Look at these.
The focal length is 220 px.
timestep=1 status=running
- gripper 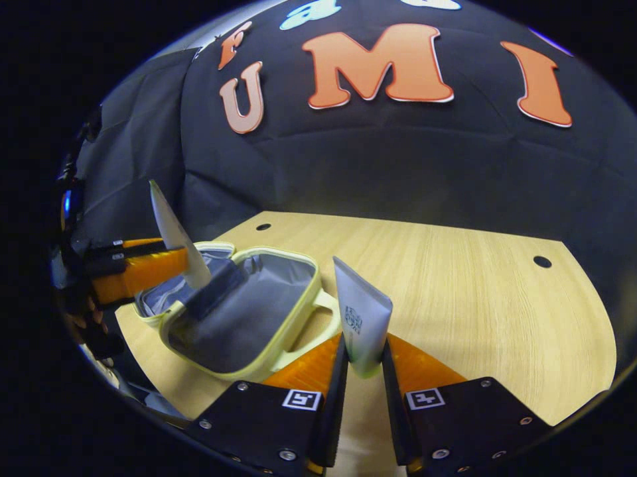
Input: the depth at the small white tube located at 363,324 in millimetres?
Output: 96
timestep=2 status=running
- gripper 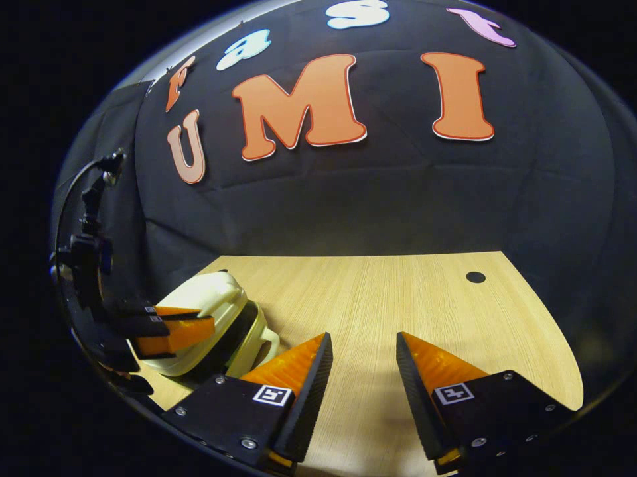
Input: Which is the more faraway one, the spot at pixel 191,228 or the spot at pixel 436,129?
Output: spot at pixel 191,228
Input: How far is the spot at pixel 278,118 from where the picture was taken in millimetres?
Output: 468
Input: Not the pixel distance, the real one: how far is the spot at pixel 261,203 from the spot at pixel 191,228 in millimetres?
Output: 430
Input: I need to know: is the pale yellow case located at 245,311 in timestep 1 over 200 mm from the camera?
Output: yes
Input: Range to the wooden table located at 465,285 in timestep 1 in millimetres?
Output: 313
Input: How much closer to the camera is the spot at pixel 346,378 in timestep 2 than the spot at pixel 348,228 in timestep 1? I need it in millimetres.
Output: 323
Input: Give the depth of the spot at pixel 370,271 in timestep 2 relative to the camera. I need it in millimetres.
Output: 556
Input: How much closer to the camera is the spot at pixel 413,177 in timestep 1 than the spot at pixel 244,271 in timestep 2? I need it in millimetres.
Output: 232
